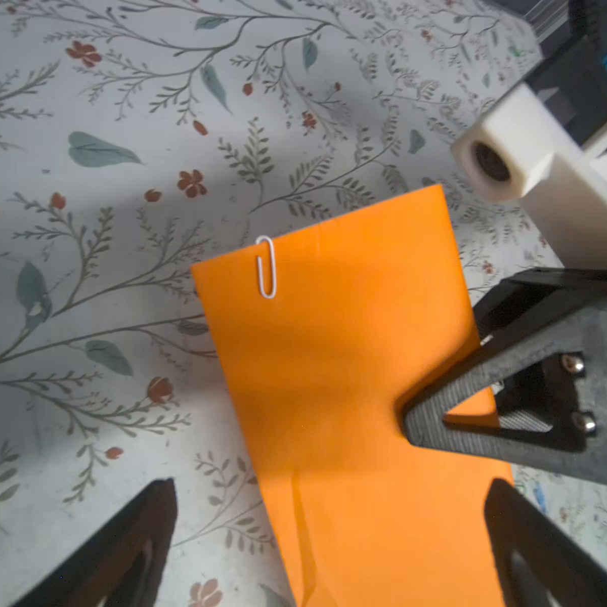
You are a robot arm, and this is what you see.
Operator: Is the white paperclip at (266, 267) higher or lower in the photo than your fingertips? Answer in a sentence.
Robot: In the photo, the white paperclip at (266, 267) appears higher than the fingertips.
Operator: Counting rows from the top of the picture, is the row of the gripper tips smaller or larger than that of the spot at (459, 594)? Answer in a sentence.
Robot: The row number is smaller for the gripper tips.
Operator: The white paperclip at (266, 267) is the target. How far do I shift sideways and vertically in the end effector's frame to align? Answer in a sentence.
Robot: The alignment correction needed for the white paperclip at (266, 267) in gripper coordinates is 2.3 centimeters left and 4.0 centimeters up.
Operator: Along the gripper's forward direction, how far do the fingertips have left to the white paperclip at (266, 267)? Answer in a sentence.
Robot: Measured along the approach axis, the fingertips are short of the white paperclip at (266, 267) by 6.0 centimeters.
